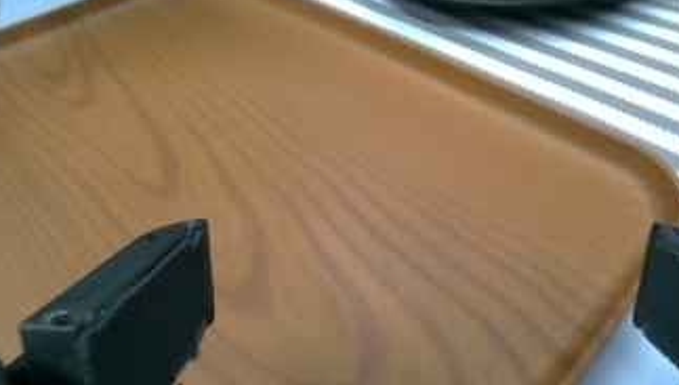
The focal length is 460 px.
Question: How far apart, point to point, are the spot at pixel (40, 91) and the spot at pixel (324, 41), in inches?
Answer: 6.5 inches

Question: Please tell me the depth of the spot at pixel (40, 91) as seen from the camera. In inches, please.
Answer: 10.9 inches

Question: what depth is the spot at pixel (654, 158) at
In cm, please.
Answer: 16.8 centimeters

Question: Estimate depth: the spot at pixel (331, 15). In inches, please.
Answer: 11.1 inches

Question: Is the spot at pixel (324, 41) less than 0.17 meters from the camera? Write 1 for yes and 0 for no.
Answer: 0

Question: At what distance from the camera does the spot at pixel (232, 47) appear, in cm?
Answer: 28.5 centimeters

